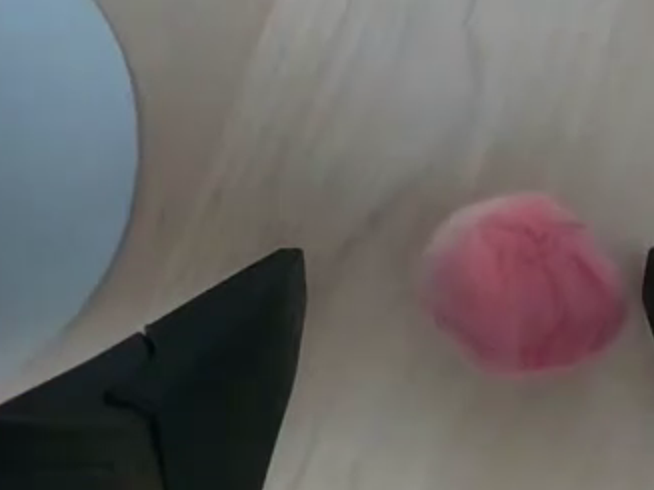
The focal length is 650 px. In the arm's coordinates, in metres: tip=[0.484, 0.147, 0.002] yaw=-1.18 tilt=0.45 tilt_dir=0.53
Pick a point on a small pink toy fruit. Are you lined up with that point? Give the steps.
Small pink toy fruit: at (525, 281)
Spot straight below the gripper: (482, 281)
Offset right in the picture ~ 0.008 m
Offset up in the picture ~ 0.000 m
Picture right, in the arm's axes = (cos(yaw), sin(yaw)) = (cos(-1.18), sin(-1.18)) = (0.381, -0.925)
Picture up, in the arm's axes = (-sin(yaw), cos(yaw)) = (0.925, 0.381)
Move = offset right * picture right + offset up * picture up = 0.008 * (0.381, -0.925) + 0.000 * (0.925, 0.381) = (0.003, -0.007) m
Goal = tip + move = (0.484, 0.147) + (0.003, -0.007) = (0.487, 0.140) m
Length of the move = sqrt(0.003**2 + (-0.007)**2) = 0.008 m
Lined up (within 0.02 m)? 0.008 < 0.02, so yes
